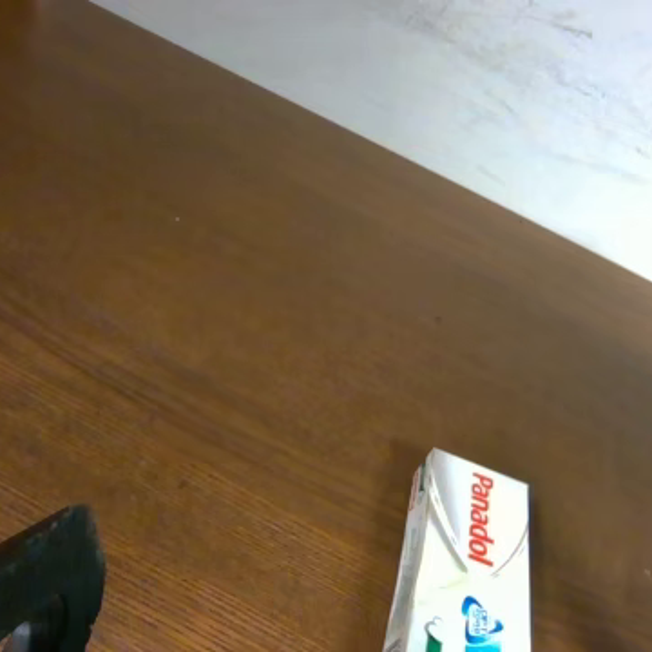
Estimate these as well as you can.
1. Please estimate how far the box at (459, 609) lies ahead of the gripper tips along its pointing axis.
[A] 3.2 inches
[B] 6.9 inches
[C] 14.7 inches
[A] 3.2 inches
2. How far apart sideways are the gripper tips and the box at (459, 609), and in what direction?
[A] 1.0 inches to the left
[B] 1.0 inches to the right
[B] 1.0 inches to the right
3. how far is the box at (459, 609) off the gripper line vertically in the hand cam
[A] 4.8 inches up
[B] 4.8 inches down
[B] 4.8 inches down
